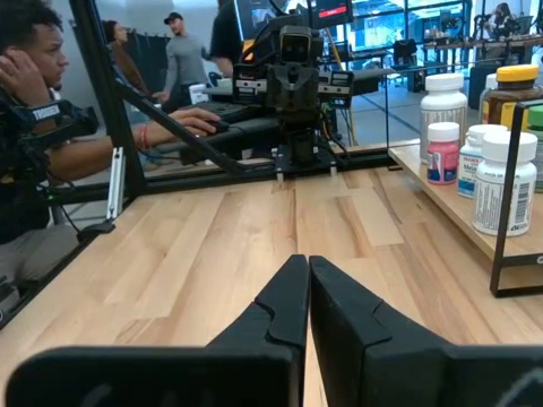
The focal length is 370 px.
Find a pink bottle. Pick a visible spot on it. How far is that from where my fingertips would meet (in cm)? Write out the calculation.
Where the fingertips would meet: pixel (311, 269), depth ≈ 10.9 cm
Pink bottle: pixel (442, 135), depth ≈ 47.8 cm
Ahead = object depth − fingertip depth = 47.8 − 10.9 = 36.9 cm
Right of the fingertips ≈ 20.8 cm
Down from the fingertips ≈ -11.3 cm
Total distance = √(ahead² + right² + down²) = √(36.9² + 20.8² + (-11.3)²) = 43.8 cm
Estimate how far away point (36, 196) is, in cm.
79.9
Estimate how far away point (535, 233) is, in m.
0.354
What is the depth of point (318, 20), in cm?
111.4
